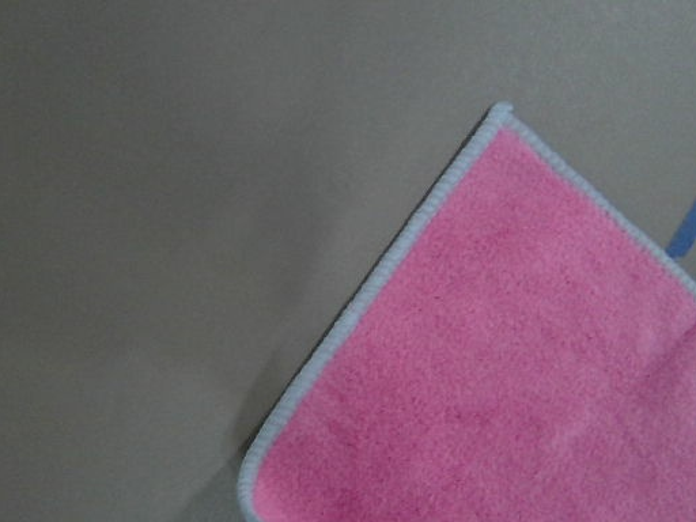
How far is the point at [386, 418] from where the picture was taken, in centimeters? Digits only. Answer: 22.4
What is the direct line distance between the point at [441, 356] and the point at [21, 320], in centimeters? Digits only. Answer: 14.3
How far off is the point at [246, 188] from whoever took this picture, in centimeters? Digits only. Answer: 21.4
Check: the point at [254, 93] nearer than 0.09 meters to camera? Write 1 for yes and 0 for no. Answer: 0
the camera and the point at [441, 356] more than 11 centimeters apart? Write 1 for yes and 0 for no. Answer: 1
